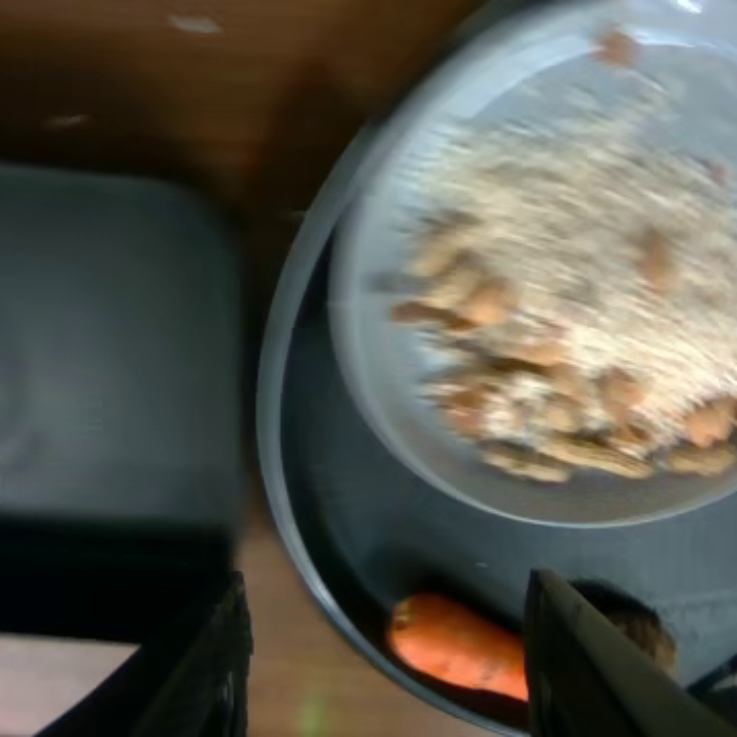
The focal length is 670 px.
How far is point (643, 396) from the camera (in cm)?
24.3
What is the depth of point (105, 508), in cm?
28.8
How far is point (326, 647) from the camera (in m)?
0.33
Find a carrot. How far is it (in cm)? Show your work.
Location: (453, 645)
Edge pixels: (449, 683), (475, 614)
Size in pixels = sqrt((475 - 449)**2 + (683 - 614)**2) = 74 px
Real size ~ 3.1 cm
Distance = focal length * real size / size in pixels = 670 * 3.1 / 74 = 28.1 cm
